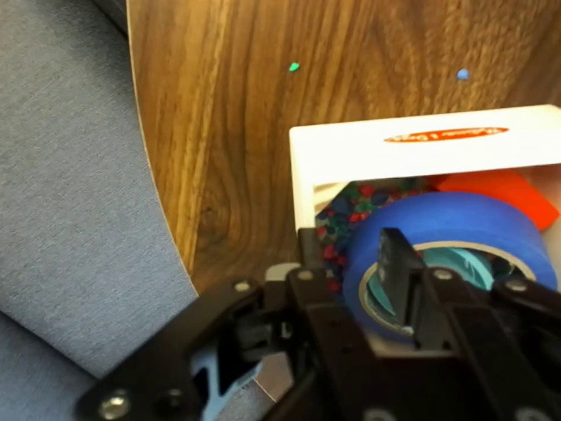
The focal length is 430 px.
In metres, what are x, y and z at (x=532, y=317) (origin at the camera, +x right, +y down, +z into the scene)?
(0.066, 0.028, 0.113)

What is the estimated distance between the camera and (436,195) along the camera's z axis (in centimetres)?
20.0

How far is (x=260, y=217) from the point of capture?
23.9 centimetres

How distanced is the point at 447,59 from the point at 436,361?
158mm

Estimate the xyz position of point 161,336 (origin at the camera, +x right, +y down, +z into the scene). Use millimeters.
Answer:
(-28, 29, 99)

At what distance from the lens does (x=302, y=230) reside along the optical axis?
0.535ft

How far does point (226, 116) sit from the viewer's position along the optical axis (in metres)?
0.211

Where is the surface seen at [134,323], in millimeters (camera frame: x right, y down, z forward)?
(-355, 273, 1030)

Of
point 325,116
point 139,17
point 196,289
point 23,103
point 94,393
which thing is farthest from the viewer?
point 23,103

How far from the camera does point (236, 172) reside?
22.5 centimetres

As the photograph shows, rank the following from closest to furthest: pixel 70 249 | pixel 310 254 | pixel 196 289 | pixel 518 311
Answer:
pixel 518 311 < pixel 310 254 < pixel 196 289 < pixel 70 249

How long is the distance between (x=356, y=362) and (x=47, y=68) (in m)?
0.875

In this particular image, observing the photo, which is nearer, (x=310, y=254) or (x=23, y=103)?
(x=310, y=254)

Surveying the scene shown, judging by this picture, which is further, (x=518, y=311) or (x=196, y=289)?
(x=196, y=289)

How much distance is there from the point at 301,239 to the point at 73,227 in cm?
87.3

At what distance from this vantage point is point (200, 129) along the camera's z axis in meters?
0.214

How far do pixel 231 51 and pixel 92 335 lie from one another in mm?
1027

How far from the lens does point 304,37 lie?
7.73 inches

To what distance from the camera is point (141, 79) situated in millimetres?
201

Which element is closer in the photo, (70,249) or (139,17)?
(139,17)

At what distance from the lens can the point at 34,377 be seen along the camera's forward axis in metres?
0.993

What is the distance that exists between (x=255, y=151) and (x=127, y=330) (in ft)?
3.129

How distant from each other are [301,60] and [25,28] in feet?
2.520
